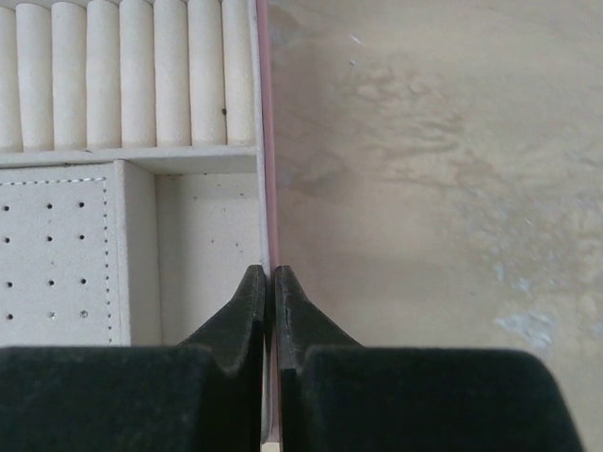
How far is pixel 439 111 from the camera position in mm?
225

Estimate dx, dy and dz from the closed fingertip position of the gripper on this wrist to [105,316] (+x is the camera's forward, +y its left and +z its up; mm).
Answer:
(7, 66, -18)

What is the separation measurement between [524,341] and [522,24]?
17.0 cm

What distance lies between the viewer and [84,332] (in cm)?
15.6

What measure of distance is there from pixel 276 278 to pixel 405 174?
123 millimetres

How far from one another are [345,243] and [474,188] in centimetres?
7.5

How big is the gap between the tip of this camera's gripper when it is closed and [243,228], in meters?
0.047

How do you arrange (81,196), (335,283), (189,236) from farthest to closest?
(335,283)
(189,236)
(81,196)

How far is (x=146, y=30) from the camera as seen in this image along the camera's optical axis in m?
0.162

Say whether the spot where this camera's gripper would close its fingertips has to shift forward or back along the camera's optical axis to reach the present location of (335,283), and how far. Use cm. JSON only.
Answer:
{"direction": "forward", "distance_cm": 7.2}

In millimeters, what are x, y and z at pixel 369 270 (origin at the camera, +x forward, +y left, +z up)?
(222, -36, -24)

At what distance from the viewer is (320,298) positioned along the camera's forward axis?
221mm

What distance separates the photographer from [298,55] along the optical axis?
222 mm

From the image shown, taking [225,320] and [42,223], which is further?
[42,223]

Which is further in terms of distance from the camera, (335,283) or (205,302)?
(335,283)

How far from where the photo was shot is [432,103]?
0.736ft

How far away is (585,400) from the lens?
8.88 inches

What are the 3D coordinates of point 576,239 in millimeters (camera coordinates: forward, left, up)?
(226, -146, -7)

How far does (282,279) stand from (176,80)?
0.310ft

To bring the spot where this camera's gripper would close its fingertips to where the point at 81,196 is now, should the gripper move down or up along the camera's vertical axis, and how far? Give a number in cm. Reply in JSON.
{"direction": "up", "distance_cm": 2.9}

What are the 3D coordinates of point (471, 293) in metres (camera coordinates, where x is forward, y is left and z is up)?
(0.224, -0.090, -0.036)

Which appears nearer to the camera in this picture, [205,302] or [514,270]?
[205,302]

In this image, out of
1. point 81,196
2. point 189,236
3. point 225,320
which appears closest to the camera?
point 225,320

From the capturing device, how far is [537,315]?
0.738ft

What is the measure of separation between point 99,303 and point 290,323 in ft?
0.334

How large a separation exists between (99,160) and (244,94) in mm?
62

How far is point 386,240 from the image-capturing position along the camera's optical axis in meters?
0.223
